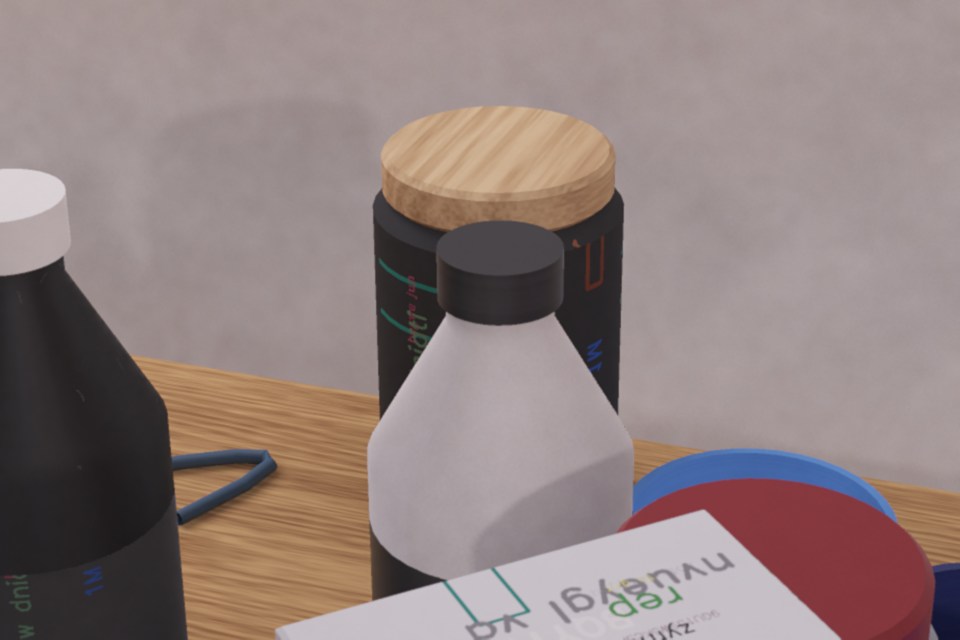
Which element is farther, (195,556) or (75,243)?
(75,243)

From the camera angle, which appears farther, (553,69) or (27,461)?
(553,69)

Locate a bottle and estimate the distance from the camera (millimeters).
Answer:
(494,424), 485 millimeters

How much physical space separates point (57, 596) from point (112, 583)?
0.044 ft

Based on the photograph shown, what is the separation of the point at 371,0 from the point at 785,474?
33.8cm

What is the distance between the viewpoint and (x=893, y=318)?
3.017ft

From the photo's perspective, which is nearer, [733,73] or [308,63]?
[733,73]

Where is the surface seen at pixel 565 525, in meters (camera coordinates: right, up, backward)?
(0.020, -0.048, -0.489)

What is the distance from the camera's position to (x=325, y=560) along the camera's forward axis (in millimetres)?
694

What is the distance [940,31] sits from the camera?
2.805 ft

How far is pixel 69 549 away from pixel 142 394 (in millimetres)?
41

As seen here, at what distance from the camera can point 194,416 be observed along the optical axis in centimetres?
77.9

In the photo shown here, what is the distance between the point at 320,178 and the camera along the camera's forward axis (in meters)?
0.985

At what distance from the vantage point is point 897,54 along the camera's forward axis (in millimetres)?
865

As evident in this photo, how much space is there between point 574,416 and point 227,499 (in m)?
0.260

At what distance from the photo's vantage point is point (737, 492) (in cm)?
44.6

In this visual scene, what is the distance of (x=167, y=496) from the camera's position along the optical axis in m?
0.502

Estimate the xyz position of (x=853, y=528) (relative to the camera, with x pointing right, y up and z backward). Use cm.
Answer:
(7.8, -4.4, -43.3)
